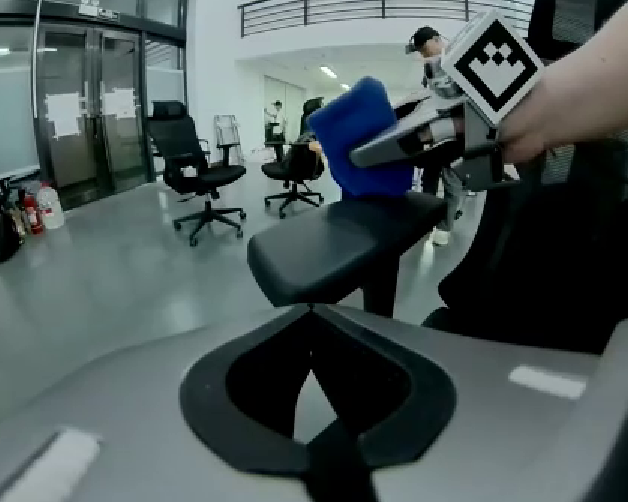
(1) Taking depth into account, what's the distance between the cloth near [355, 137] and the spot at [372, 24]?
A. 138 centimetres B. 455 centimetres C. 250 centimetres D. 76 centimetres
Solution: B
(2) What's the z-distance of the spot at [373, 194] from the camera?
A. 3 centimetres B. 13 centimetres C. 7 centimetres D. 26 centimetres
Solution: D
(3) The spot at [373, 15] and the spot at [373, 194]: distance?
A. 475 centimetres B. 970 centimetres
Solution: A
